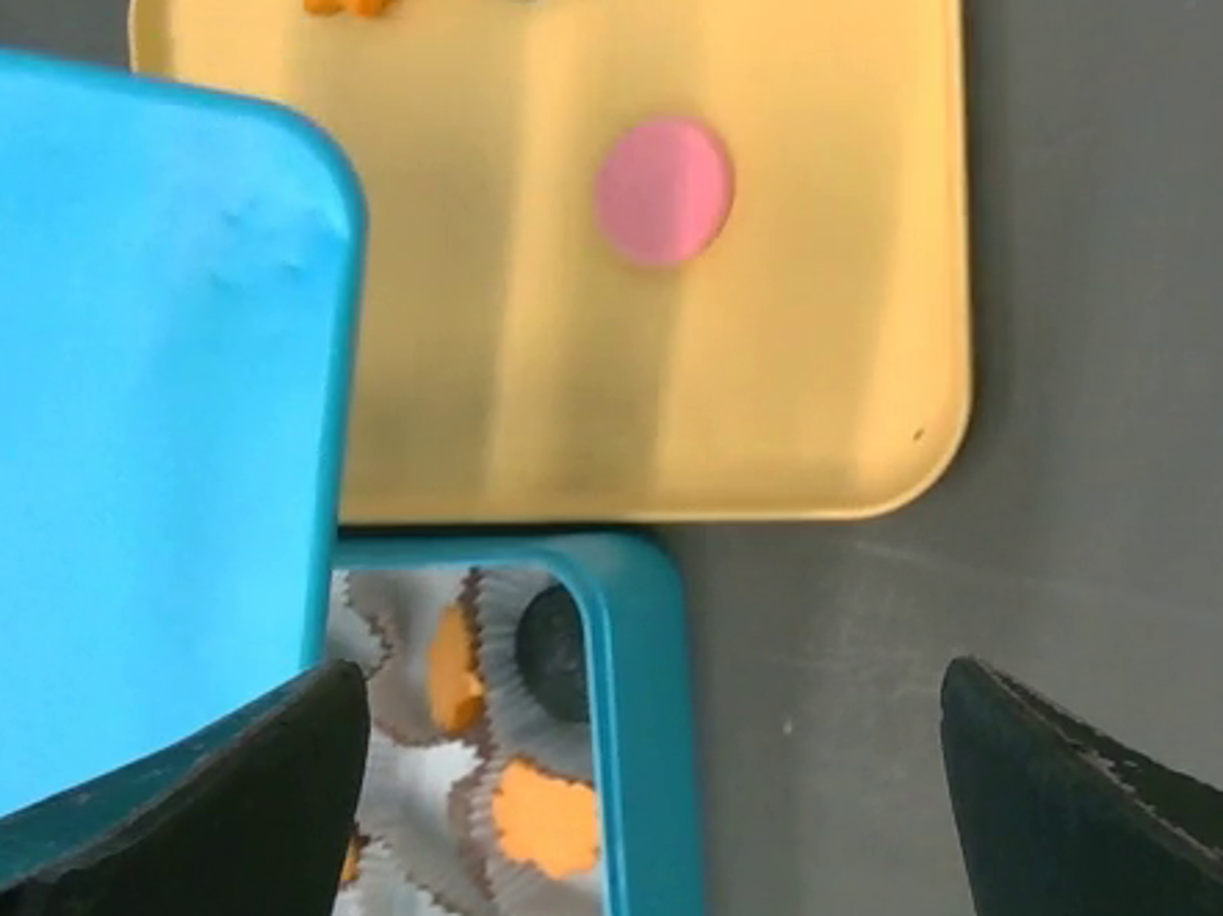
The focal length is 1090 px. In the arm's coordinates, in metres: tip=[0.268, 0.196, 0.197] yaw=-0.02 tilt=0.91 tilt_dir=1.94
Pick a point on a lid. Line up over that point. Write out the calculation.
Lid: at (81, 278)
Spot straight below the gripper: (933, 575)
Offset right in the picture ≈ -0.137 m
Offset up in the picture ≈ 0.067 m
Picture right, in the arm's axes = (cos(yaw), sin(yaw)) = (cos(-0.02), sin(-0.02)) = (1.000, -0.020)
Picture up, in the arm's axes = (-sin(yaw), cos(yaw)) = (0.020, 1.000)
Move = offset right × picture right + offset up × picture up = -0.137 × (1.000, -0.020) + 0.067 × (0.020, 1.000) = (-0.136, 0.070) m
Target = tip + move = (0.268, 0.196) + (-0.136, 0.070) = (0.132, 0.266) m
Distance to move = √((-0.136)² + 0.070²) = 0.153 m
Lined up already (within 0.02 m)? 0.153 ≥ 0.02, so no
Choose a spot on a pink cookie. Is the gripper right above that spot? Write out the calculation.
Pink cookie: at (665, 186)
Spot straight below the gripper: (933, 575)
Offset right in the picture ≈ -0.081 m
Offset up in the picture ≈ 0.116 m
Picture right, in the arm's axes = (cos(yaw), sin(yaw)) = (cos(-0.02), sin(-0.02)) = (1.000, -0.020)
Picture up, in the arm's axes = (-sin(yaw), cos(yaw)) = (0.020, 1.000)
Move = offset right × picture right + offset up × picture up = -0.081 × (1.000, -0.020) + 0.116 × (0.020, 1.000) = (-0.079, 0.118) m
Target = tip + move = (0.268, 0.196) + (-0.079, 0.118) = (0.189, 0.314) m
Distance to move = √((-0.079)² + 0.118²) = 0.142 m
Lined up (within 0.02 m)? 0.142 ≥ 0.02, so no
